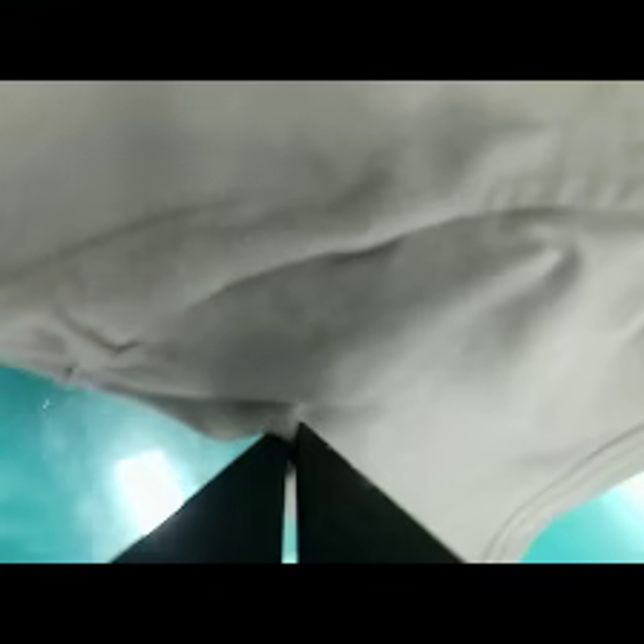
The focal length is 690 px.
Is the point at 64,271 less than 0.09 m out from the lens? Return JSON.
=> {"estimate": false}
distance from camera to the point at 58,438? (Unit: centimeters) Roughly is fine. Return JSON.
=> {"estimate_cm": 18}
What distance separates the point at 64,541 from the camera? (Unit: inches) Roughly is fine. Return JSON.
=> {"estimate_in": 8}
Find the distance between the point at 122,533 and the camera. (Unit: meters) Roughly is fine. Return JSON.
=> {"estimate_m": 0.20}
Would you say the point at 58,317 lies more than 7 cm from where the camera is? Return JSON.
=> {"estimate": true}
